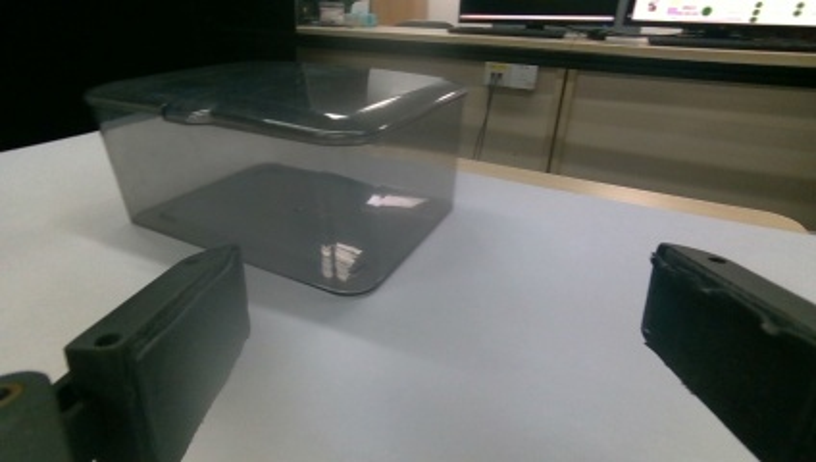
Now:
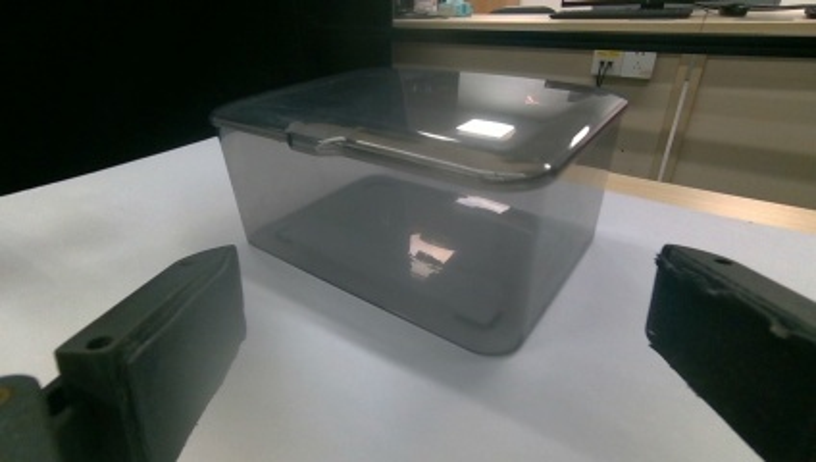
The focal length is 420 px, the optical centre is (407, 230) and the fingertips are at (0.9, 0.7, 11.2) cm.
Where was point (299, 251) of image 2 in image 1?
[183, 226]
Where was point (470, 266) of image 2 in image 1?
[331, 225]
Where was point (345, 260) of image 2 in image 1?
[225, 230]
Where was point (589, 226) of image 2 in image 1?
[444, 196]
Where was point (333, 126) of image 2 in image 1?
[202, 101]
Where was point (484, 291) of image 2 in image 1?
[339, 241]
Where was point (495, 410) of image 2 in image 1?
[354, 335]
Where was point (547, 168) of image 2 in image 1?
[381, 129]
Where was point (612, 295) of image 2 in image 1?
[462, 249]
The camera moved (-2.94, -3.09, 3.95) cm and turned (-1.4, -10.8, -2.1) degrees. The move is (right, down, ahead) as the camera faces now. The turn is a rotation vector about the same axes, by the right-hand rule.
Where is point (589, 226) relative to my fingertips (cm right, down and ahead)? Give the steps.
Match in image 1: (444, 196)
Lens distortion: small
Corrected for the turn = (444, 196) rotated by (1.4, 10.8, 2.1) degrees = (528, 187)
Shift in x = 528 − 589 = -61 px
Pixels from centre = 528 − 407 = 121 px
Depth = (focal length × move right − pixels from centre × move ahead) ÷ shift = (420 × (-2.94) − 121 × 3.95) ÷ (-61) = (-1234.8 − 477.95) ÷ (-61) = -1712.75 ÷ (-61) = 28.1 cm
Right of the camera ≈ 12.3 cm
Down from the camera ≈ -0.3 cm
Offset = (right, down, depth) − fingertips = (12.3, -0.3, 28.1) − (0.9, 0.7, 11.2) = (11.4, -1.0, 16.9) cm
Between the fingers? no
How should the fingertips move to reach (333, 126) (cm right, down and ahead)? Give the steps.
Match in image 1: (202, 101)
Lens distortion: small
Corrected for the turn = (202, 101) rotated by (1.4, 10.8, 2.1) degrees = (296, 93)
Shift in x = 296 − 333 = -37 px
Pixels from centre = 296 − 407 = -111 px
Depth = (focal length × move right − pixels from centre × move ahead) ÷ shift = (420 × (-2.94) − (-111) × 3.95) ÷ (-37) = (-1234.8 − (-438.45)) ÷ (-37) = -796.35 ÷ (-37) = 21.5 cm
Right of the camera = (x − centre x) × depth ÷ focal length = (333 − 407) × 21.5 ÷ 420 = -3.8 cm
Down from the camera = (y − centre y) × depth ÷ focal length = (126 − 230) × 21.5 ÷ 420 = -5.3 cm
Offset = (right, down, depth) − fingertips = (-3.8, -5.3, 21.5) − (0.9, 0.7, 11.2) = (-4.7, -6.0, 10.3) cm
Between the fingers? no
